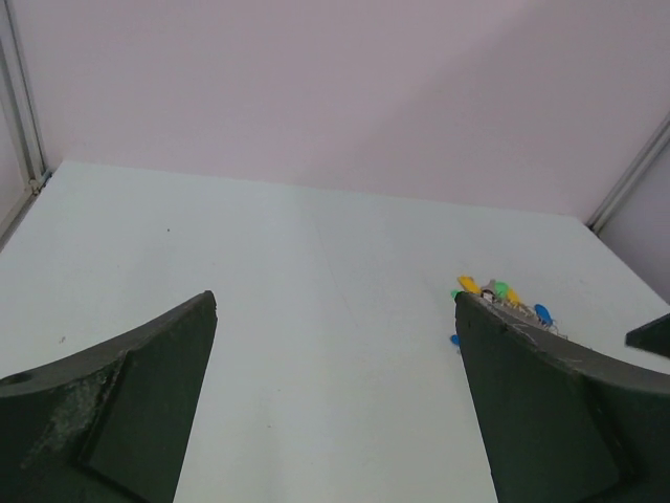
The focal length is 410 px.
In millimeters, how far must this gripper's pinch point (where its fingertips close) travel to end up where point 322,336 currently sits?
387

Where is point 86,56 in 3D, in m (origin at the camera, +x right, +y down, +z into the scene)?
(-0.372, -0.292, 0.596)

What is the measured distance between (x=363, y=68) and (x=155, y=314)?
50.0 cm

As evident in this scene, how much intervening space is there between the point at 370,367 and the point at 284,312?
0.132 m

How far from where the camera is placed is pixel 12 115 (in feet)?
1.953

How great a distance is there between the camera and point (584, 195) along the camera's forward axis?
96.5cm

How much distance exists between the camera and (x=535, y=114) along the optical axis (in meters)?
0.795

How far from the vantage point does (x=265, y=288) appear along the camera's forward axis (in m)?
0.566

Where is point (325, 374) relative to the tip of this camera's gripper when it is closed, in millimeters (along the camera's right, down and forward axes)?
(-14, 123, 332)

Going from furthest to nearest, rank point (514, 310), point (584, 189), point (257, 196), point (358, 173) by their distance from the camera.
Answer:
point (584, 189) → point (358, 173) → point (257, 196) → point (514, 310)

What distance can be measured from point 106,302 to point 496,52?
2.349ft

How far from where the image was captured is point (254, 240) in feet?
2.099

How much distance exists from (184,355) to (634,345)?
436 millimetres

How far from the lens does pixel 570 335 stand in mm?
649

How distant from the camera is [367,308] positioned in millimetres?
586

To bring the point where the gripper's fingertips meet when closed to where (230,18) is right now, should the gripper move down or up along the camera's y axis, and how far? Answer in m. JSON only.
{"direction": "up", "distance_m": 0.365}

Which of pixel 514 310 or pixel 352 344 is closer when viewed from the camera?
pixel 352 344

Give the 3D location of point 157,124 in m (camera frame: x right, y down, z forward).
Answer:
(-0.302, -0.218, 0.678)

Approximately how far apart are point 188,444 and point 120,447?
1.116 feet

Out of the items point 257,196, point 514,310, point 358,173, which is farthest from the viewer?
point 358,173

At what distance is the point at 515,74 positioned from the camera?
734mm

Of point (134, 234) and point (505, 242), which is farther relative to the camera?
point (505, 242)

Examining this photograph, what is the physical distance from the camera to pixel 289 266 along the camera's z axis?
614 millimetres

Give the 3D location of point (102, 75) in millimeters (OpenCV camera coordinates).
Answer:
(-361, -272, 617)

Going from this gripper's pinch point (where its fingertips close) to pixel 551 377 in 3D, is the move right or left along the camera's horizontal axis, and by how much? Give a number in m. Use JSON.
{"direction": "right", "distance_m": 0.046}

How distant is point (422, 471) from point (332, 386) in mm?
129

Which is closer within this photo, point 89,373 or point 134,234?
point 89,373
